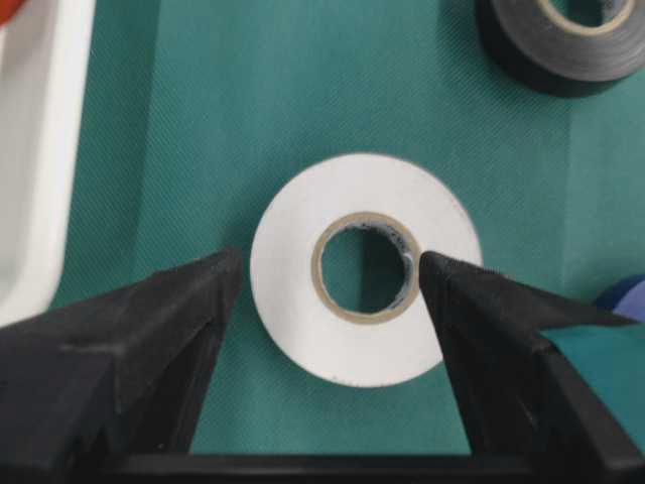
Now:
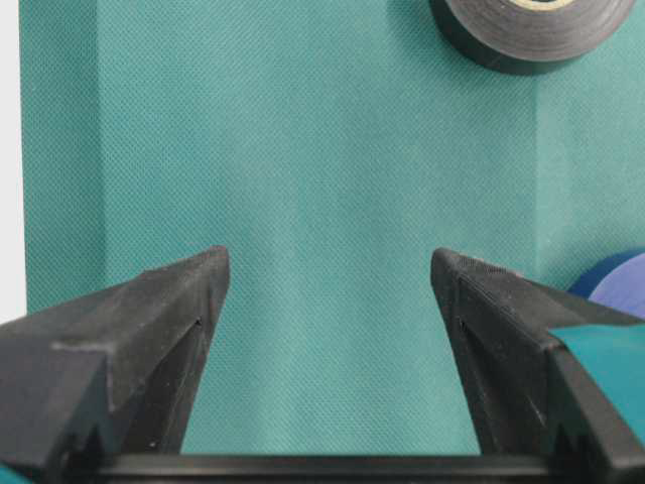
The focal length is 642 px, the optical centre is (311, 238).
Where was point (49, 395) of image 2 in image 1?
on the gripper
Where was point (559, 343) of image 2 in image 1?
on the gripper
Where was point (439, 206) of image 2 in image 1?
[472, 210]
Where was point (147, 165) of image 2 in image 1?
[192, 139]
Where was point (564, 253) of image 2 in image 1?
[589, 268]
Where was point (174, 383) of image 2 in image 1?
on the gripper
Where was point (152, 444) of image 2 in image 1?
on the gripper
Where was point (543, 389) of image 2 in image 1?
on the gripper
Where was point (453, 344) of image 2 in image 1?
on the gripper
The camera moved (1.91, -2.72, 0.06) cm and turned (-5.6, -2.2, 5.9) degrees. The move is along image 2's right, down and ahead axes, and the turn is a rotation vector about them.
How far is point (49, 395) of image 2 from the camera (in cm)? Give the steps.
In image 1: it moves with the camera, so can't triangulate
Depth ≈ 8.2 cm
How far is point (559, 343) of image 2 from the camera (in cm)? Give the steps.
In image 1: it moves with the camera, so can't triangulate
Depth ≈ 9.4 cm
